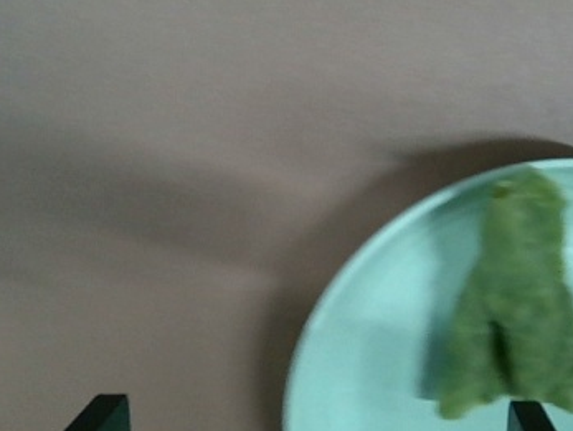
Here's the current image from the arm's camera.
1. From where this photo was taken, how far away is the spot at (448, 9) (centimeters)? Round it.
22 cm
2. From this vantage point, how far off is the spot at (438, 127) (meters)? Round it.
0.23 m
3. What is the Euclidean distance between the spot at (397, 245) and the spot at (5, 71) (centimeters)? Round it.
14 cm
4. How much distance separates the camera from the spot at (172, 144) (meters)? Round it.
0.23 m
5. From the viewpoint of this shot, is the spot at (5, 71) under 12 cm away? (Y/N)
N
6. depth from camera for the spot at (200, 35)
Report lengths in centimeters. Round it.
22 cm
